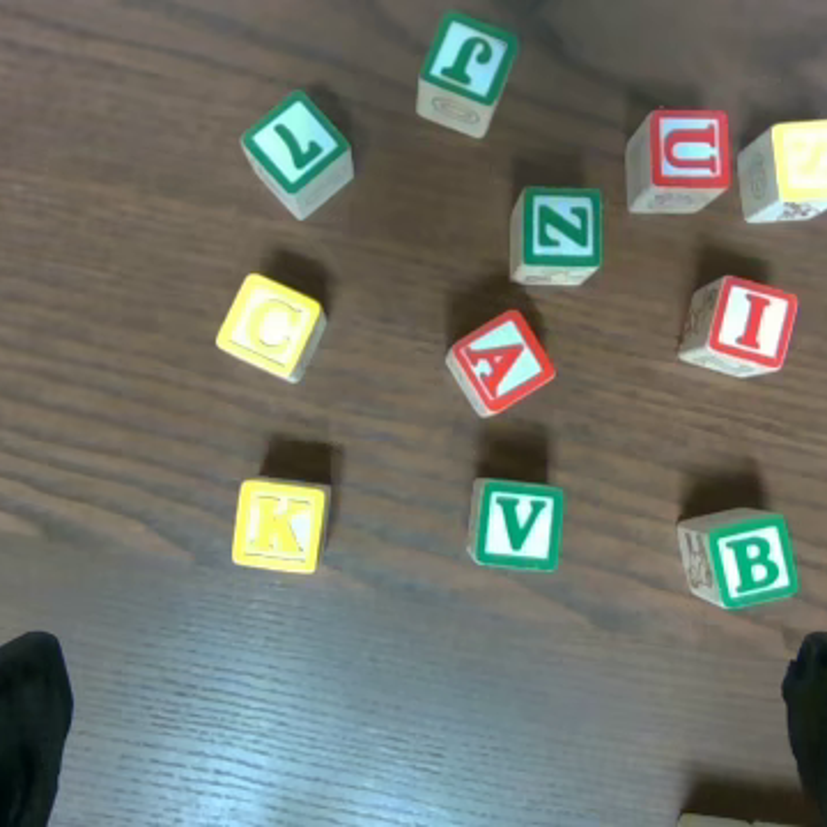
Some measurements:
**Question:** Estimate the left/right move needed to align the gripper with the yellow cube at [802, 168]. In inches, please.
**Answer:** Close to 5.7 inches to the right.

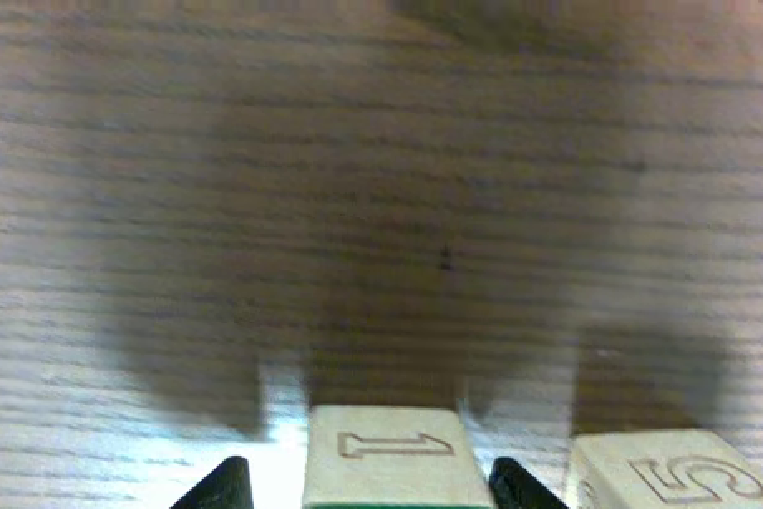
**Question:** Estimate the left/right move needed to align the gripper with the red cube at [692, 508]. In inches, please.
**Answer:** Close to 2.1 inches to the right.

